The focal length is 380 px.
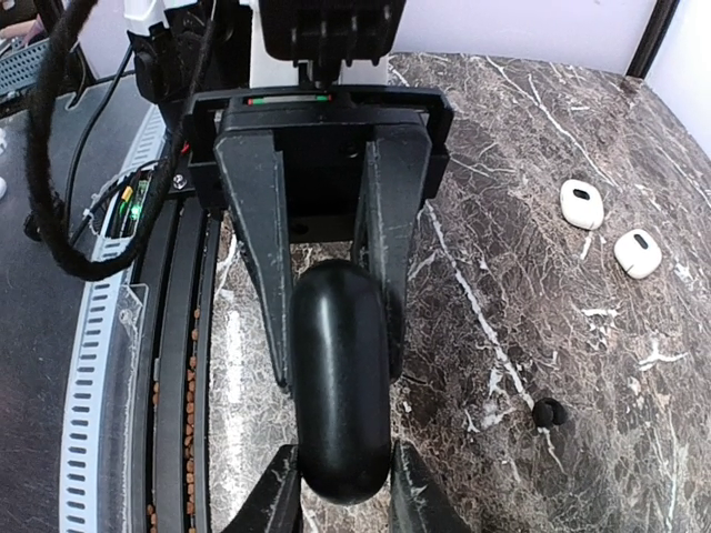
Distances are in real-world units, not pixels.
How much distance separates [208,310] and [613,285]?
349 millimetres

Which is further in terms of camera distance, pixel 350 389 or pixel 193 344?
pixel 193 344

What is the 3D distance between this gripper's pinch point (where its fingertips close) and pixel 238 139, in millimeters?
100

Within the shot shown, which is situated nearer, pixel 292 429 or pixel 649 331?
pixel 292 429

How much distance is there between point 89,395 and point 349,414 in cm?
26.0

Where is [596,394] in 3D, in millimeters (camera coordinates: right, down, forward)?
(193, 98, 238)

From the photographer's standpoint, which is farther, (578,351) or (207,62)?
(578,351)

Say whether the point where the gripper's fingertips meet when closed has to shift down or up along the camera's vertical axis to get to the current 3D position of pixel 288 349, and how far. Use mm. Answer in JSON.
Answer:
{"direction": "up", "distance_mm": 31}

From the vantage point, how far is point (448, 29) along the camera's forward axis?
0.502 meters

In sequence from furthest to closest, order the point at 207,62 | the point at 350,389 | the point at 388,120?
the point at 207,62
the point at 388,120
the point at 350,389

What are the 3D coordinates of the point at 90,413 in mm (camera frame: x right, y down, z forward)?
(-194, 111, 231)

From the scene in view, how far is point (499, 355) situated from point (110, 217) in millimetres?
374

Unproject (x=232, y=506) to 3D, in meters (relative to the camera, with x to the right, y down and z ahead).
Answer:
(-0.073, 0.155, 0.206)

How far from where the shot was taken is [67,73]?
448mm

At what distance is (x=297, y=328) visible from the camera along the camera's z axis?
91mm

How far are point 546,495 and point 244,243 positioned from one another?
0.252 m

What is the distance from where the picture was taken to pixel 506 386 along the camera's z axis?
24.6 centimetres

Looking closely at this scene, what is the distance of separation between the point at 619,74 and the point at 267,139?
0.720 metres

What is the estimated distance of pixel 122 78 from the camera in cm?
48.1

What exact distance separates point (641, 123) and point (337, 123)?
567 mm

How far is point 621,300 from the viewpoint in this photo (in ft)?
0.913

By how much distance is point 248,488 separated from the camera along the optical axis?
21.4cm

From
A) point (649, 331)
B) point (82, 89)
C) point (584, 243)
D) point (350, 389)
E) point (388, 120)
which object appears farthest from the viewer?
point (82, 89)

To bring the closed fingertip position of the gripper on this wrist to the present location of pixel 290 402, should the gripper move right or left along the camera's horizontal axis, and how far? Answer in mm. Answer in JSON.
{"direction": "left", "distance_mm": 37}

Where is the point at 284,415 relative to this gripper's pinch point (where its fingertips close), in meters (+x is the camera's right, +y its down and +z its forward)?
(-0.040, 0.047, 0.146)

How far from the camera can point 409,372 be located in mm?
255

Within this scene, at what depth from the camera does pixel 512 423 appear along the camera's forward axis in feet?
0.762
